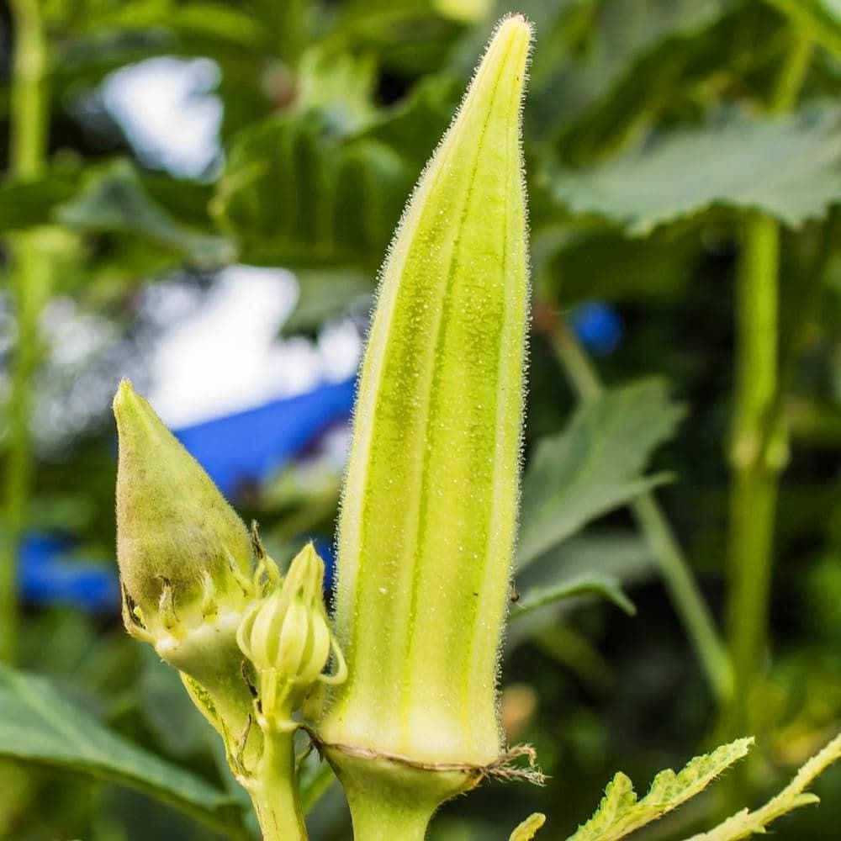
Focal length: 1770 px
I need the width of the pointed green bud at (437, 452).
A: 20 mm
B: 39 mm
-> A
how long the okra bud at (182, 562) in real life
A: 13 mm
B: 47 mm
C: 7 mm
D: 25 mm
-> B
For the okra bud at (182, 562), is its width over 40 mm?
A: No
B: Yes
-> A
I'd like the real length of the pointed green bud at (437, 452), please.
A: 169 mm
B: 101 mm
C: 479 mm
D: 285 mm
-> B
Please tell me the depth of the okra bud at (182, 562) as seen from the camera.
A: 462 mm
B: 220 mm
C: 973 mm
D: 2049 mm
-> B
